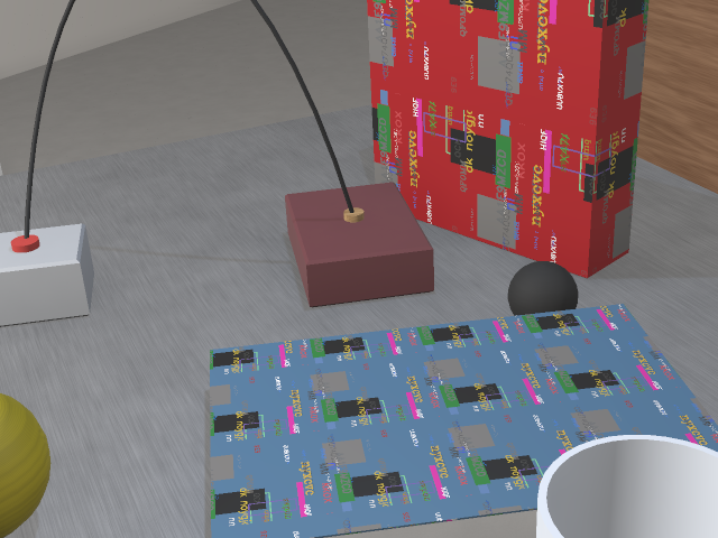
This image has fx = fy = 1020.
Prompt: Ranking the surface at column 431, row 289 and the surface at column 291, row 360 by distance from the camera, which comes out farther? Reply in plain English.
Response: Of the surface at column 431, row 289 and the surface at column 291, row 360, the one with the larger depth is the surface at column 431, row 289.

Prompt: How much distance separates the camera from the ball at column 542, row 289 in cm? Reply in plain English.
Response: The camera is separated from the ball at column 542, row 289 by 60.6 centimeters.

Prompt: From the surface at column 431, row 289, how far is the ball at column 542, row 289 in cm? Reply in plain English.
Response: Measured point to point, the surface at column 431, row 289 and the ball at column 542, row 289 are 9.6 centimeters apart.

Prompt: Distance of the surface at column 28, row 222 relative to the surface at column 135, row 349 in cm? Reply in plain English.
Response: A string stretched from the surface at column 135, row 349 to the surface at column 28, row 222 would measure 12.5 centimeters.

Prompt: distance from the surface at column 34, row 319 to the surface at column 291, row 360 in cm? Reply in plain English.
Response: In the real scene, the surface at column 34, row 319 and the surface at column 291, row 360 are separated by 20.4 centimeters, point to point.

Prompt: Does the surface at column 34, row 319 lie beyond 100 centimeters of the camera?
Response: no

